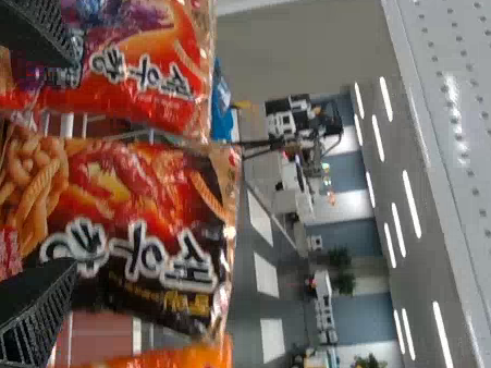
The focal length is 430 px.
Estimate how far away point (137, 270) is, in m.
0.316
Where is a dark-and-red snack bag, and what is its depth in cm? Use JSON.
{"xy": [144, 212], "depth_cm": 32.5}
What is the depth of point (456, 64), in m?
0.374
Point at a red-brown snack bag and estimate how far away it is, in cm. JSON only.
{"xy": [144, 37], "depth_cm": 37.1}
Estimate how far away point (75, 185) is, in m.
0.321
